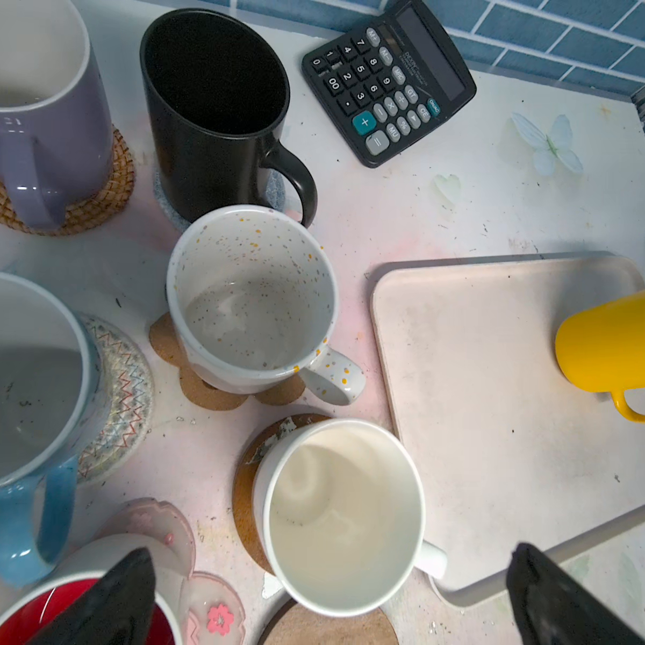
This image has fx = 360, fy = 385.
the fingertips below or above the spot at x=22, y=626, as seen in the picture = above
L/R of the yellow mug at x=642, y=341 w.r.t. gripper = right
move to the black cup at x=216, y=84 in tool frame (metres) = left 0.073, then up 0.128, then forward 0.231
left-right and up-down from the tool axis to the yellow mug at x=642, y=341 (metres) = right 0.272, then down 0.045
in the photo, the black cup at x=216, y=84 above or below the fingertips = above
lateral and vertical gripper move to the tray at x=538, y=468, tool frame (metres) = right 0.209, then down 0.170
